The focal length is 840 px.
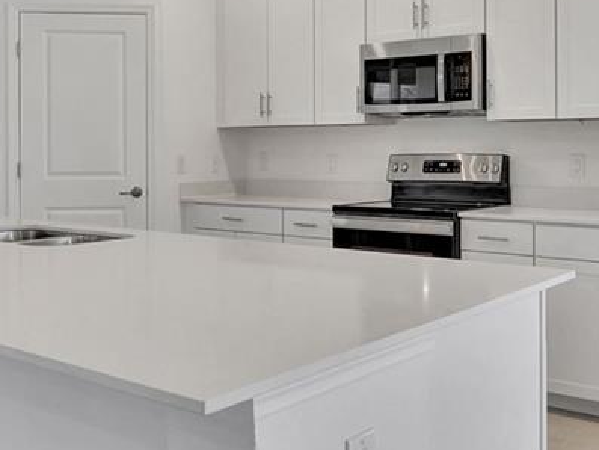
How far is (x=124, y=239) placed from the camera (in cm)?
300

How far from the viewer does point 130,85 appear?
5.08m

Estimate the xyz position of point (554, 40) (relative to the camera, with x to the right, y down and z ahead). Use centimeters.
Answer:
(121, -88, 386)

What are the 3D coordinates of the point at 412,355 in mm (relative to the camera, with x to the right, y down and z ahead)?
(213, 240, 1582)

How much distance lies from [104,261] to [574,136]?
2.66 meters

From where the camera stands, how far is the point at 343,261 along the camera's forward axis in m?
2.33

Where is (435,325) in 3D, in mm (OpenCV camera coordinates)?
(252, 182, 1555)

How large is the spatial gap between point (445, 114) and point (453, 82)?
6.6 inches

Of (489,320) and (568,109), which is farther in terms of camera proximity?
(568,109)

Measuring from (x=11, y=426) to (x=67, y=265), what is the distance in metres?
0.43

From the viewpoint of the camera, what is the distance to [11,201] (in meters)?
5.02

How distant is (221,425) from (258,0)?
13.4ft

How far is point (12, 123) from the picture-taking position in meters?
4.98

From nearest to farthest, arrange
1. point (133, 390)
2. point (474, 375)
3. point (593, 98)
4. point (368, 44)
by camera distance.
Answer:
point (133, 390) → point (474, 375) → point (593, 98) → point (368, 44)

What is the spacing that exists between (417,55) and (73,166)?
2183 millimetres

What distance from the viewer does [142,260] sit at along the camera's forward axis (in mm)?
2428

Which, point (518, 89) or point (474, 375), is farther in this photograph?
point (518, 89)

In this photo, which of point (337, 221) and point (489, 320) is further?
point (337, 221)

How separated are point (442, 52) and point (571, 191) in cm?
96

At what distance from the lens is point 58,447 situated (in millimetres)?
2038

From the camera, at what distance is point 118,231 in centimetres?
321

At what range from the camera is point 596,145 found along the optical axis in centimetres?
407

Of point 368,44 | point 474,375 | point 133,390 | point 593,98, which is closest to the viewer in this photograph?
point 133,390
